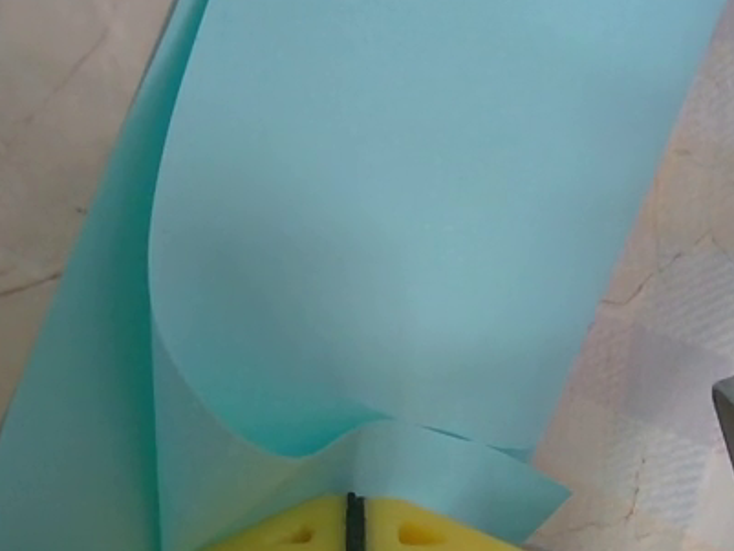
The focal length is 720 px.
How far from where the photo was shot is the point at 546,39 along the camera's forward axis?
99mm

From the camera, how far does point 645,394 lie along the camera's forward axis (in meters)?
0.187

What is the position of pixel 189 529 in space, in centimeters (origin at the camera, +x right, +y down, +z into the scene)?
(-1.8, 2.6, 7.4)

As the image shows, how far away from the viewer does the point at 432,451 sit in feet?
0.346

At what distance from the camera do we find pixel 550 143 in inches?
4.23

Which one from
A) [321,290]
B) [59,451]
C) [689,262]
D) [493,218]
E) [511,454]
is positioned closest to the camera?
[59,451]

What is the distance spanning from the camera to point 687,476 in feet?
0.835

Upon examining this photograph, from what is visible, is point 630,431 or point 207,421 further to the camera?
point 630,431

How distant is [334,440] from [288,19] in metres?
0.049

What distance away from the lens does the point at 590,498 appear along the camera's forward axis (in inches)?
6.95

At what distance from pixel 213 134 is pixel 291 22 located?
0.013 m

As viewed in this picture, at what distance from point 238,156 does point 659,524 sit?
23.1 cm

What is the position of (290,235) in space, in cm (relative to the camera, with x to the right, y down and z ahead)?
(-0.8, -0.4, 7.4)

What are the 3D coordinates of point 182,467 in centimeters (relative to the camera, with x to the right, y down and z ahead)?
(-1.8, 1.9, 7.0)

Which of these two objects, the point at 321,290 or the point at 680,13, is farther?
the point at 680,13

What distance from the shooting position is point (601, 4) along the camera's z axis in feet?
0.351

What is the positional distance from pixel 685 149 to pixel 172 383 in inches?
5.21

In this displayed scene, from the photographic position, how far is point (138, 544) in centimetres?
6.9

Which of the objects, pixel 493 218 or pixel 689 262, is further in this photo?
pixel 689 262

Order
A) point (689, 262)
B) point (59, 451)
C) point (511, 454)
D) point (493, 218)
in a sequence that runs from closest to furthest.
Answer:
point (59, 451) < point (493, 218) < point (511, 454) < point (689, 262)

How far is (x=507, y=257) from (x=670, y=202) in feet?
0.235

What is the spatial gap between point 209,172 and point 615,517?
17.6 centimetres

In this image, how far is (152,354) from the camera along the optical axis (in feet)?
0.212
